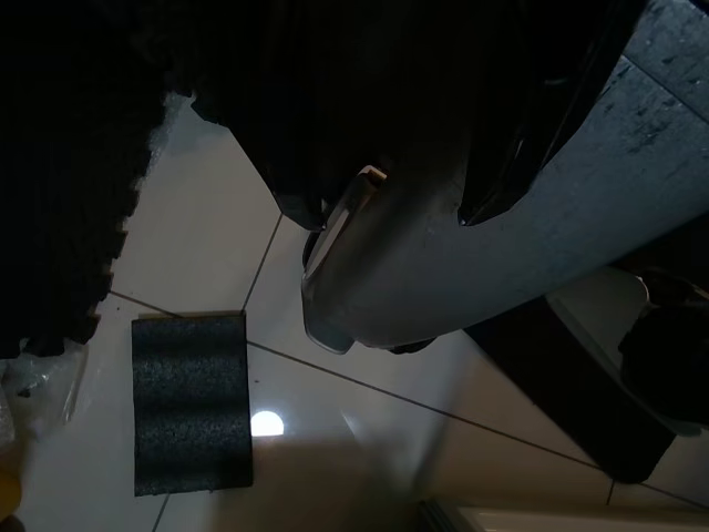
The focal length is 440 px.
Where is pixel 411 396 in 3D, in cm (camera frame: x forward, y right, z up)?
(58.5, 7.6, -16.3)

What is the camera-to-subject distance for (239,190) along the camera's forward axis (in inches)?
22.13

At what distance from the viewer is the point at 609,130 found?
91 mm

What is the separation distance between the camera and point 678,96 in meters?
0.084

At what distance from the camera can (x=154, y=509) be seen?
0.521 m

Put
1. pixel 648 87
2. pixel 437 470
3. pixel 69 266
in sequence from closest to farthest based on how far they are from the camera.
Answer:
pixel 648 87
pixel 69 266
pixel 437 470

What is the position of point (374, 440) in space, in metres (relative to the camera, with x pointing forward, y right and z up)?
(0.572, 0.026, -0.217)

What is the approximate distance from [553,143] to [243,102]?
52 mm

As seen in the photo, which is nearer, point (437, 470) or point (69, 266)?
point (69, 266)

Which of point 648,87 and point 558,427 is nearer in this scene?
point 648,87

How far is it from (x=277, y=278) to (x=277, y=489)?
265 mm

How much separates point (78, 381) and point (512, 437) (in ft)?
1.841

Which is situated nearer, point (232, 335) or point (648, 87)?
point (648, 87)

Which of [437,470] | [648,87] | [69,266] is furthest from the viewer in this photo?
[437,470]

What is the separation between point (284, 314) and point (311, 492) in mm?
230

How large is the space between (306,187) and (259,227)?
0.487m

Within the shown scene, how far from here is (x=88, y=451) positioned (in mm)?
511

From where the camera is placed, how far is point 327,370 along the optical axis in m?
0.571

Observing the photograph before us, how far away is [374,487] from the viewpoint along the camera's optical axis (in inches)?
22.37

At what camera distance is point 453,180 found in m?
0.102

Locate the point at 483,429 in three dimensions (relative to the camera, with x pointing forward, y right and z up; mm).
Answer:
(598, 176, -212)

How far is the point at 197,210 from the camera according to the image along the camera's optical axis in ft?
1.815

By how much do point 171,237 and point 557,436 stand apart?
58.9 centimetres
